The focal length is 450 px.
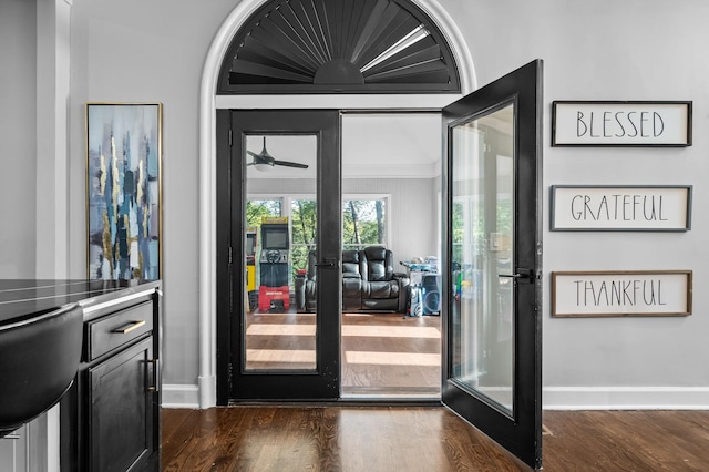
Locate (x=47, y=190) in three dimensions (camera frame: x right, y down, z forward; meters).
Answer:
(-1.89, -0.28, 2.79)

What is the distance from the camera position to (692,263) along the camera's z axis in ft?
9.62

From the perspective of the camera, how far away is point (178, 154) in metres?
2.93

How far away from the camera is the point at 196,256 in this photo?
295cm

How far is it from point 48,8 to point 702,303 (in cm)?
451

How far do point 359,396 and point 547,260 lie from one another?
151 centimetres

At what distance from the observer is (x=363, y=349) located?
14.8 ft

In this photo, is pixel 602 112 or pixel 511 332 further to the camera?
pixel 602 112

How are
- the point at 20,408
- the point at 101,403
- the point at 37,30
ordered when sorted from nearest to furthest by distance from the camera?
the point at 20,408 → the point at 101,403 → the point at 37,30

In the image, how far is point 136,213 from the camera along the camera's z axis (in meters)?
2.91

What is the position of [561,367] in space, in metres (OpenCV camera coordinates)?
(1.33, 0.84, 2.92)

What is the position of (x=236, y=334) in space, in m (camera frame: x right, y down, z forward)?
(-0.77, 0.64, 2.97)

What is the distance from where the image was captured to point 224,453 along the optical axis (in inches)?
90.2

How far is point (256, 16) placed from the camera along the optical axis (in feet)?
9.73

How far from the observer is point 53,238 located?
2.78m

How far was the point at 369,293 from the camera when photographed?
6.71 m

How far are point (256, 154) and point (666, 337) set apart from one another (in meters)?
2.92

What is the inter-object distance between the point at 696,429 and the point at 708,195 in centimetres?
145

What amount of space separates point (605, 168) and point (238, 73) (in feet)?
8.06

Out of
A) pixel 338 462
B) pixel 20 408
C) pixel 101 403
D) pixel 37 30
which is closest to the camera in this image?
pixel 20 408

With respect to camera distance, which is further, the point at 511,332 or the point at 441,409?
the point at 441,409

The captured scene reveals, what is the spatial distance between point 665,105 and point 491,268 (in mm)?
1617

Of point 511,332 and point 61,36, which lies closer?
point 511,332
